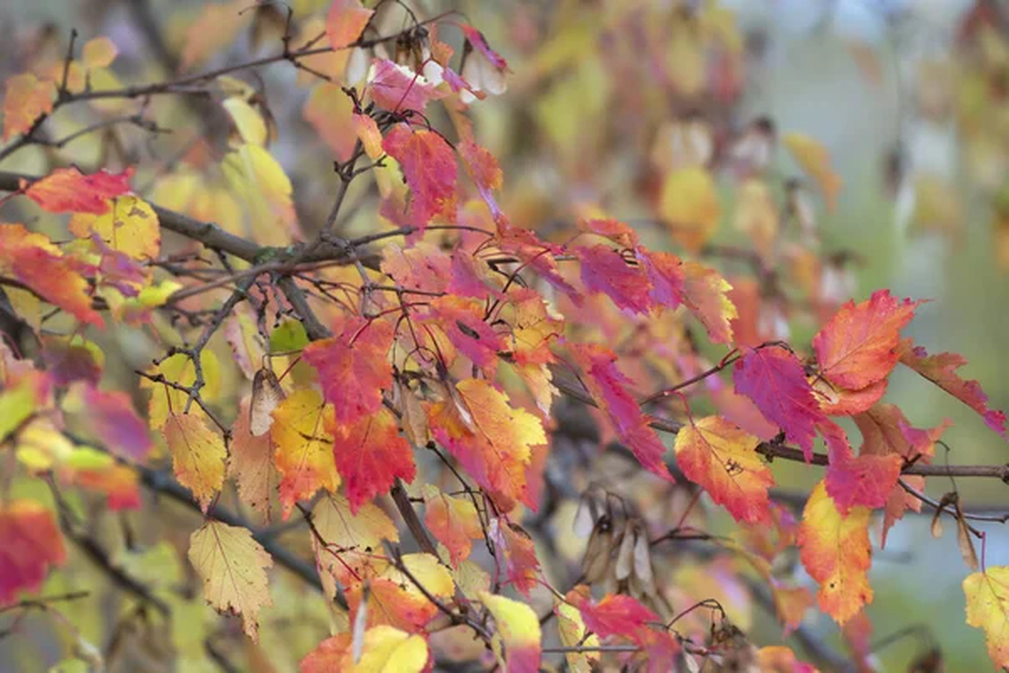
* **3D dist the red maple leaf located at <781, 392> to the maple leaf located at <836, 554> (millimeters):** 71
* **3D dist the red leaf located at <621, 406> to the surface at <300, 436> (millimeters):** 126
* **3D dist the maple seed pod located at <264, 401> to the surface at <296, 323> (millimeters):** 57
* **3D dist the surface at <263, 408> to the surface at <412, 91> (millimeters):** 140
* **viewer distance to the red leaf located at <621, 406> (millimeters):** 648
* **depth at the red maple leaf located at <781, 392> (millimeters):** 634
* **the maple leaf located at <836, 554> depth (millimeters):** 651
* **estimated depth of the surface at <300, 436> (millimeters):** 634
